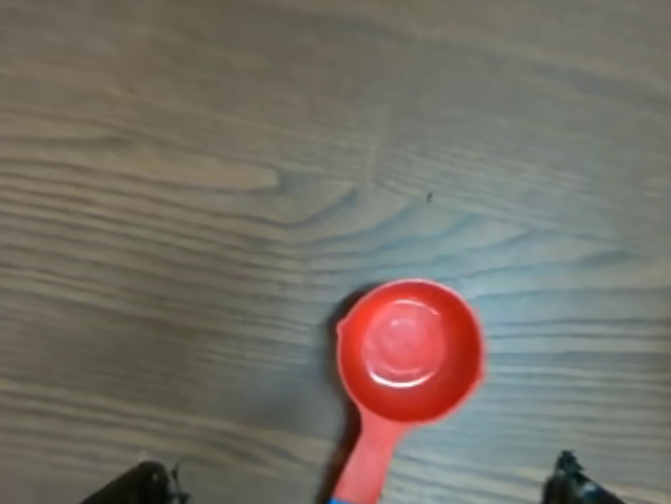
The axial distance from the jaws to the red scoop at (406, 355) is 155mm.
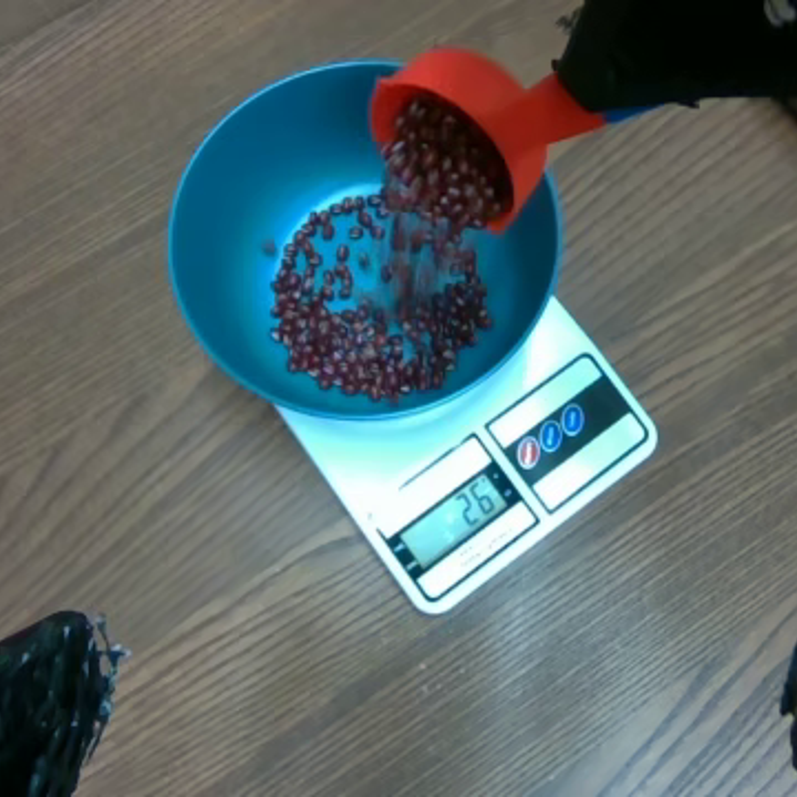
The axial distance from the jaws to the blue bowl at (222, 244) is 263mm.
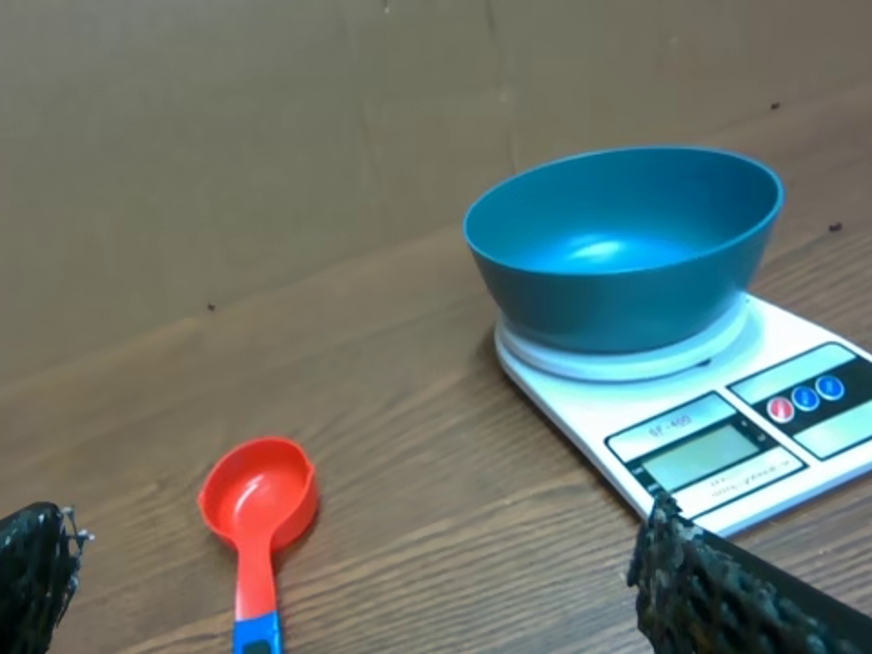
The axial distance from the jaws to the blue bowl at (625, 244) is 320mm.
